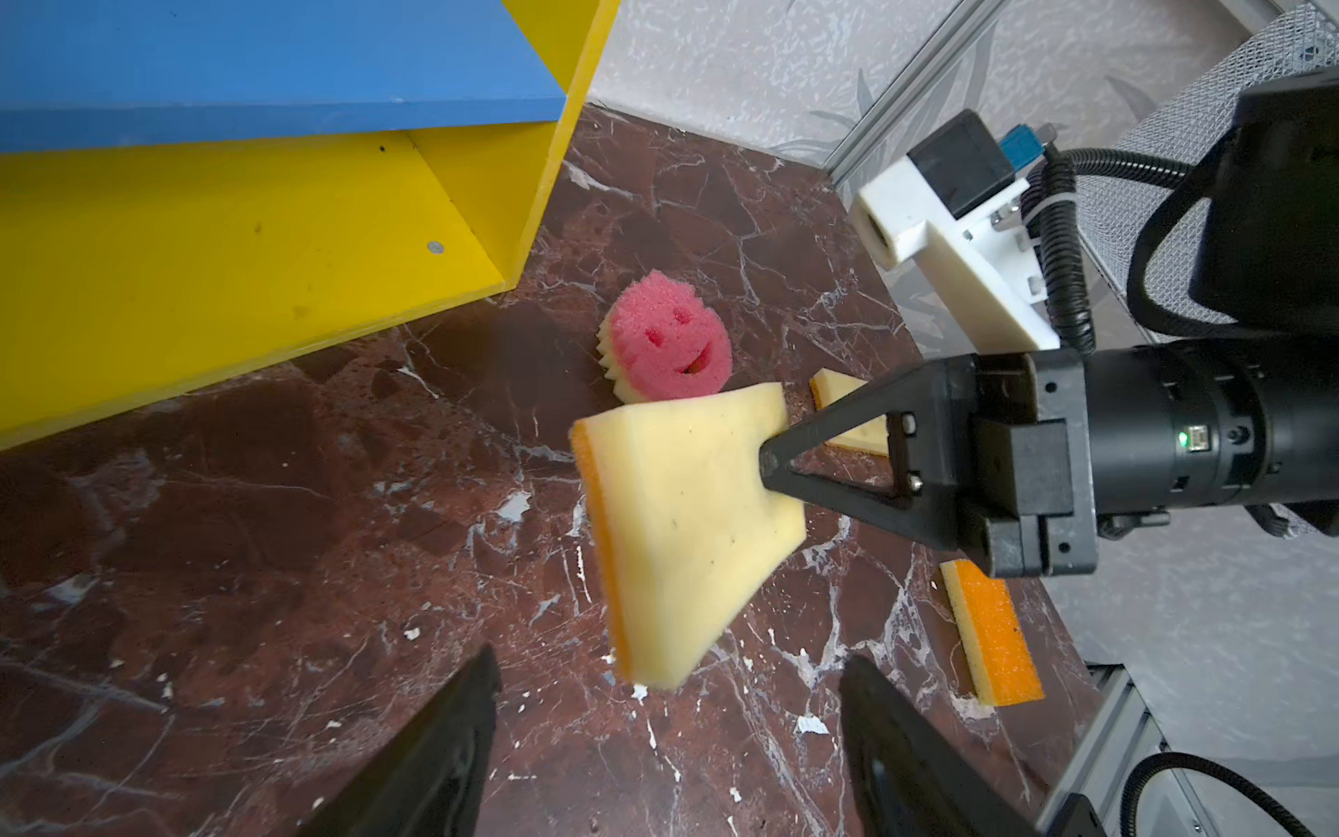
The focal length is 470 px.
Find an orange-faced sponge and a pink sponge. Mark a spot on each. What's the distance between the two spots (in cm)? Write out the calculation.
Orange-faced sponge: at (1001, 667), depth: about 41.5 cm
Pink sponge: at (662, 335), depth: about 34.8 cm
Offset in the image plane: about 39.9 cm
Depth offset = 41.5 - 34.8 = 6.7 cm
Distance = sqrt(offset in the image plane^2 + depth offset^2) = sqrt(39.9^2 + 6.7^2) = 40.5 cm
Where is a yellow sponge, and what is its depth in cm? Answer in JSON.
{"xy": [694, 533], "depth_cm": 14.1}
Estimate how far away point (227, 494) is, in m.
0.218
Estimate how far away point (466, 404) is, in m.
0.291
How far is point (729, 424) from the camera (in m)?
0.174
